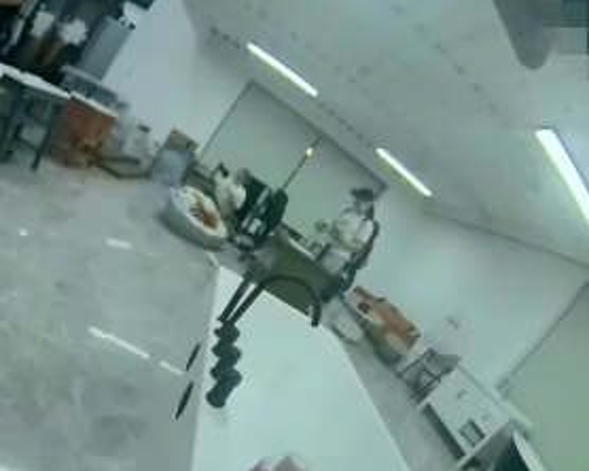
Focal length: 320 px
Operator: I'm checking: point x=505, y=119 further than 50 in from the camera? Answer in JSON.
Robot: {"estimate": true}
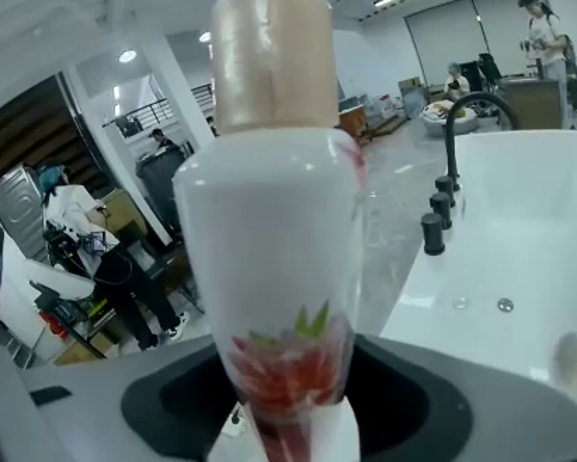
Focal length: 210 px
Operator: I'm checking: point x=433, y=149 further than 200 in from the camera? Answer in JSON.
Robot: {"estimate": false}
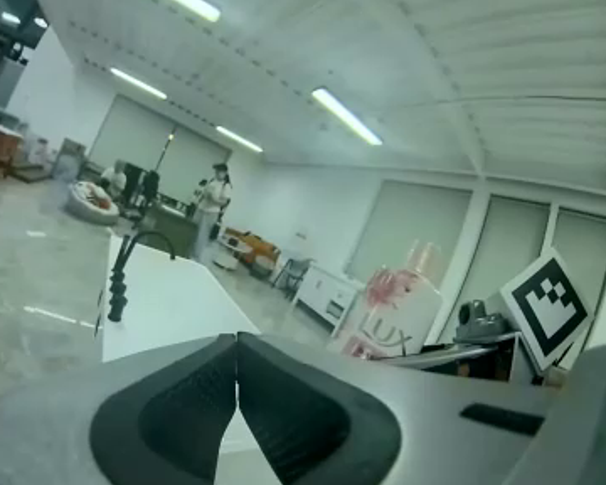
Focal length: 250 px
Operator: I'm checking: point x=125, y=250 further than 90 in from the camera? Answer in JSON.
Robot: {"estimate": false}
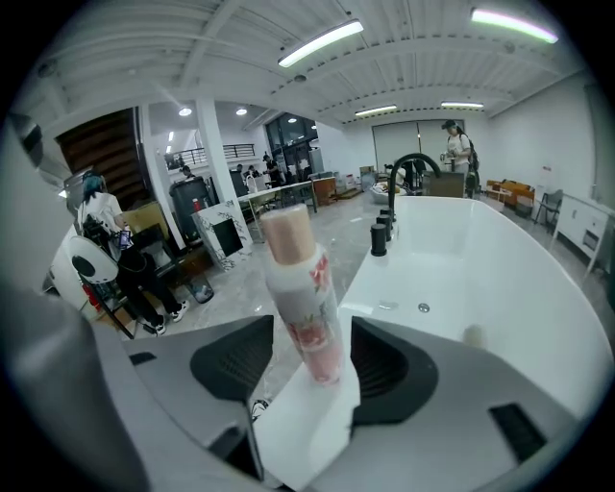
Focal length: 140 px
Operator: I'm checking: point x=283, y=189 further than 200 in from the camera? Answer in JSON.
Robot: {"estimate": false}
